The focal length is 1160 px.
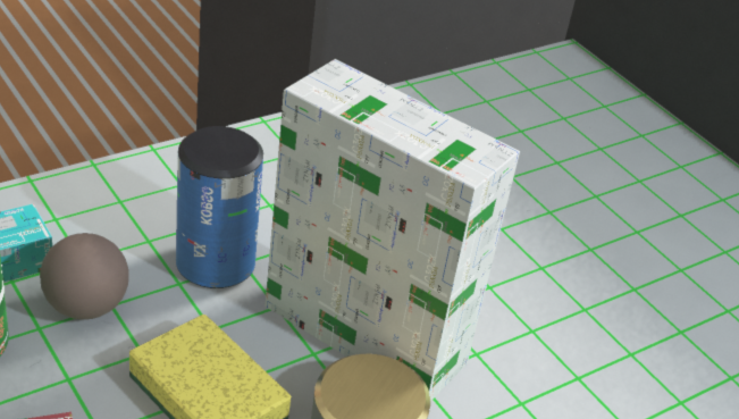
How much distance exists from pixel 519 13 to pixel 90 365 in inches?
55.14

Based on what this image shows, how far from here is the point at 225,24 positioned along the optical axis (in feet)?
6.95

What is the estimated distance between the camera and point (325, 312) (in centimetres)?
90.0

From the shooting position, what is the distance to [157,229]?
100.2cm

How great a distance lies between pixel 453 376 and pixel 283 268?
158 mm

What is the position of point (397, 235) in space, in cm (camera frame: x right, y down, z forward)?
(2.0, 1.8, 81.2)

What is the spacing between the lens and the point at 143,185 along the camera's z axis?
1.05 metres

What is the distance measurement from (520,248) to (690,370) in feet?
0.61

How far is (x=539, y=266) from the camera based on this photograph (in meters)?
1.02

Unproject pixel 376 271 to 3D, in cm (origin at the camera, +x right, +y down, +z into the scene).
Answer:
(0.5, 4.5, 84.3)

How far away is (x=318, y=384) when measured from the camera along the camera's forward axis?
33.08 inches

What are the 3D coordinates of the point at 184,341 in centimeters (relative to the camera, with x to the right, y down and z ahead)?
(-13.8, 9.8, 86.6)

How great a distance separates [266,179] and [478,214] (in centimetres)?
34.3

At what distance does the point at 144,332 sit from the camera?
2.972ft

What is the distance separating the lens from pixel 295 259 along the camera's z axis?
2.926 ft

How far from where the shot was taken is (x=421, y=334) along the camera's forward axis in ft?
2.77
